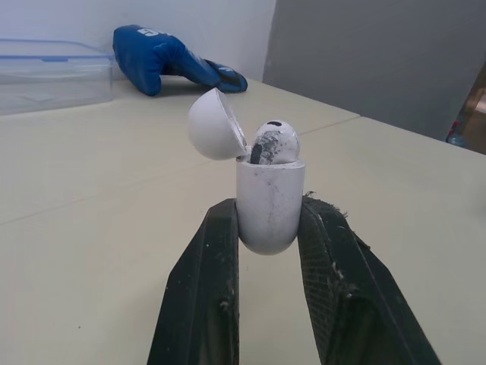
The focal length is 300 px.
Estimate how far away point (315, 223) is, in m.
0.075
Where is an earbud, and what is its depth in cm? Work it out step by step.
Location: (276, 144)
Opposite edges: (254, 142), (298, 142)
Apparent size = 298 - 254 = 44 px
True size ~ 1.2 cm
Depth = focal length * true size / apparent size = 300 * 1.2 / 44 = 8.2 cm
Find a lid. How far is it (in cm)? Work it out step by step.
Location: (215, 132)
Opposite edges: (198, 99), (228, 158)
Apparent size = sqrt((228 - 198)**2 + (158 - 99)**2) = 66 px
True size ~ 1.8 cm
Depth = focal length * true size / apparent size = 300 * 1.8 / 66 = 8.2 cm
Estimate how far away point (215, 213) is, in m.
0.081
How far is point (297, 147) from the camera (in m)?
0.082
